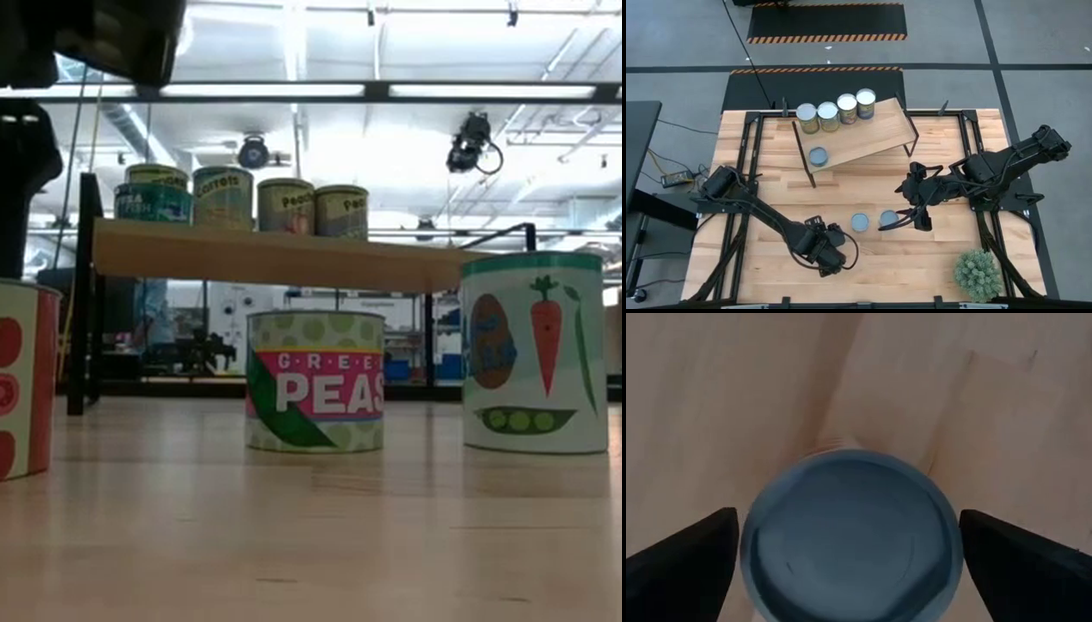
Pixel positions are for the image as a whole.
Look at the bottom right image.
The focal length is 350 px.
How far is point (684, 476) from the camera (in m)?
0.163
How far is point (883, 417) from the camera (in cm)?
15.6
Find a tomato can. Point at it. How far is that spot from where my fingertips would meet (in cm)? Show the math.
Where the fingertips would meet: at (855, 527), depth ≈ 11.0 cm
Tomato can: at (848, 551), depth ≈ 10.8 cm
Forward = object depth - fingertip depth = 10.8 - 11.0 = -0.2 cm
Right of the fingertips ≈ -0.2 cm
Down from the fingertips ≈ 0.8 cm
Straight-line distance = sqrt(forward^2 + right^2 + down^2) = sqrt((-0.2)^2 + (-0.2)^2 + 0.8^2) = 0.8 cm
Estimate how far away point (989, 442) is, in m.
0.156
